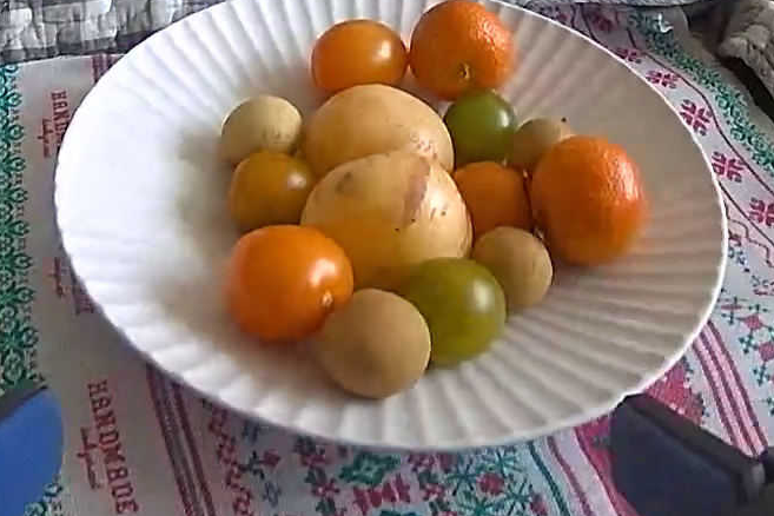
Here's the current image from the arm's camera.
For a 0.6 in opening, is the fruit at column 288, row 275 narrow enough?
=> No.
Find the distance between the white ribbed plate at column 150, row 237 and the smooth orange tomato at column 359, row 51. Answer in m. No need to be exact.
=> Best guess: 0.10 m.
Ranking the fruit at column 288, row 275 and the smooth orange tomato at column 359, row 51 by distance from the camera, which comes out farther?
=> Probably the smooth orange tomato.
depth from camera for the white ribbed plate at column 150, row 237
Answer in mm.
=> About 263 mm.
